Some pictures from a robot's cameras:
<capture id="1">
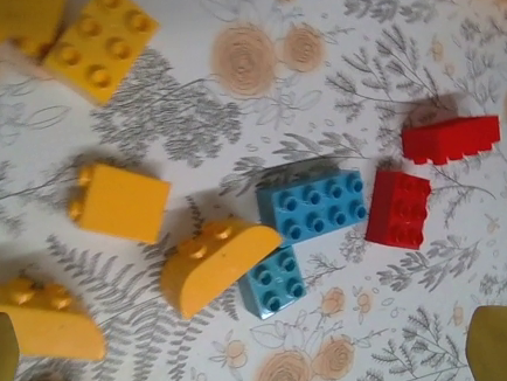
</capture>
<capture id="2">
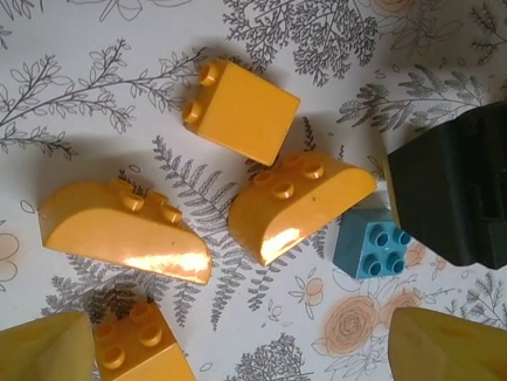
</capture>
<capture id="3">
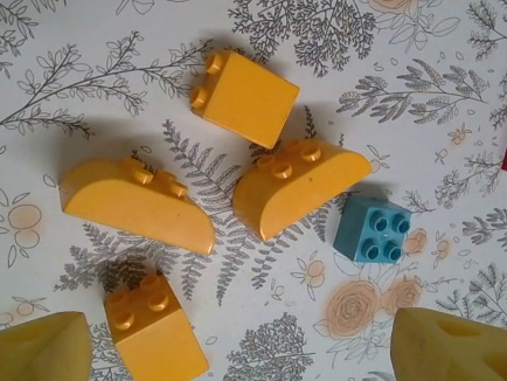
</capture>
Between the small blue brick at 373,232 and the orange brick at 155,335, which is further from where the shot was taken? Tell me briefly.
The small blue brick is more distant.

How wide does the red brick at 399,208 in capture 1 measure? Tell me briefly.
Probably around 3.6 cm.

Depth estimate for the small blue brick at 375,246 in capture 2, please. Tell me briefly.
Approximately 22.7 cm.

